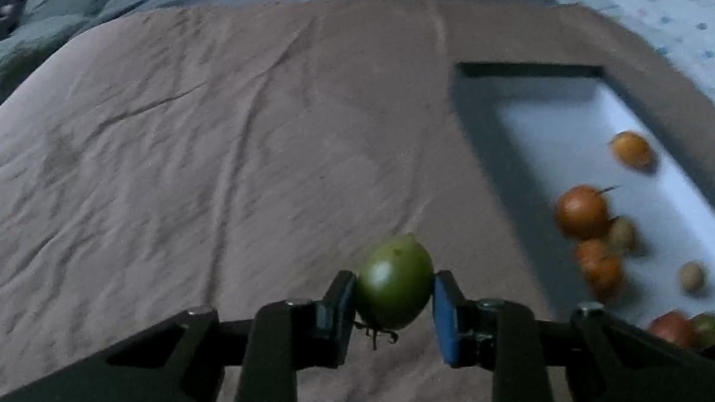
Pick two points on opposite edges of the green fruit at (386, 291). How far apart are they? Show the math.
True size ≈ 3.2 cm
Edge pixels: (361, 317), (427, 251)
Size in the image = √((427 - 361)² + (317 - 251)²) = 93 px
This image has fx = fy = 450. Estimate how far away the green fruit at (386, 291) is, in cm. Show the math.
Depth = focal length · true size / size in the image = 450 · 3.2 / 93 = 15.5 cm
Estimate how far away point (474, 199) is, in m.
0.32
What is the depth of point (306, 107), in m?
0.39
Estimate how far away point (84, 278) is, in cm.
23.2
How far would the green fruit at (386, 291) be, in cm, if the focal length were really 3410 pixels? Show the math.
Depth = focal length · true size / size in the image = 3410 · 3.2 / 93 = 117.3 cm
